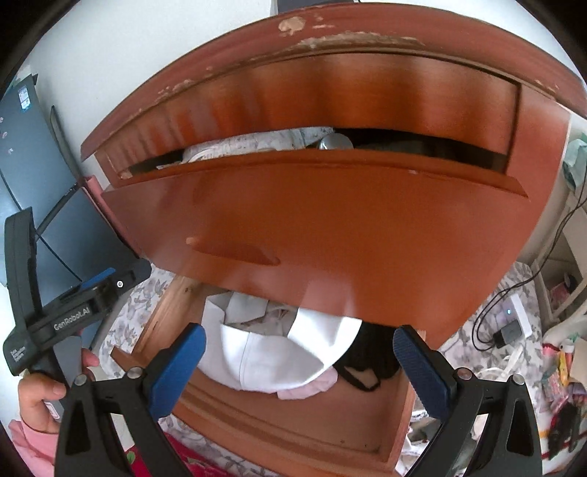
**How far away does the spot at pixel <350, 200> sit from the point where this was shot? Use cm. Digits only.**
10.7

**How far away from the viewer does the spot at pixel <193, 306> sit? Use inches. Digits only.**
13.8

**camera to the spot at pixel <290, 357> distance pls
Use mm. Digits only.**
222

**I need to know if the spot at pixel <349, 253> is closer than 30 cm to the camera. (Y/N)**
Y.

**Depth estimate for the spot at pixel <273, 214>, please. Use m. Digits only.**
0.133

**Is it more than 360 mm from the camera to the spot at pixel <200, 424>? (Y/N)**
N.

